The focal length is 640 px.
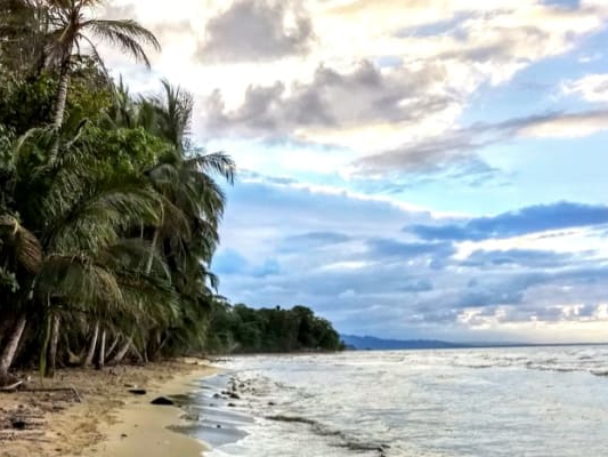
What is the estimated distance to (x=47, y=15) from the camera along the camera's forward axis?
539 inches

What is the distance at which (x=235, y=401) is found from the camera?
17338mm

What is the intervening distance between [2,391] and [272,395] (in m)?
9.66

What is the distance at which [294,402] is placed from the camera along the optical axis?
17.5 meters

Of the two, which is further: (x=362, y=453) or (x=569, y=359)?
(x=569, y=359)

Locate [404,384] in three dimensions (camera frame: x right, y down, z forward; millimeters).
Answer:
(3822, 5937, 24653)

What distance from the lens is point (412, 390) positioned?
21.9 metres

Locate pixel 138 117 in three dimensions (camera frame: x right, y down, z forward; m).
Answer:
(-6.28, -4.22, 24.30)

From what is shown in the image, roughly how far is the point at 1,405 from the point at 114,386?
7031 millimetres

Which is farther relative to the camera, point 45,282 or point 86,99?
point 86,99

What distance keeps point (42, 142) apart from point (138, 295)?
11.3 ft

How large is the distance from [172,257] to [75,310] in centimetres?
1706

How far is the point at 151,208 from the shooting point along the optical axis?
12.8 metres

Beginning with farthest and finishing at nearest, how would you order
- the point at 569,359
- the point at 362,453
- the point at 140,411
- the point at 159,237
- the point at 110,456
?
the point at 569,359, the point at 159,237, the point at 140,411, the point at 362,453, the point at 110,456

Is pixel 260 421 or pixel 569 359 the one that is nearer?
pixel 260 421

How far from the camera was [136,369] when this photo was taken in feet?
88.0

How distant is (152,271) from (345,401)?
398 inches

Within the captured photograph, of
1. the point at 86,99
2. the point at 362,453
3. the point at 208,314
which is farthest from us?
the point at 208,314

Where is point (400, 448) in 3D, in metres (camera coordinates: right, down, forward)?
(1.52, 3.46, 10.18)

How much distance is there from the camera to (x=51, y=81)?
45.3ft

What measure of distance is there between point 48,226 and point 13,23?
4.73 m

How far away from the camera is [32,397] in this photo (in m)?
11.9

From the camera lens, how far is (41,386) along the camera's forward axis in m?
13.7
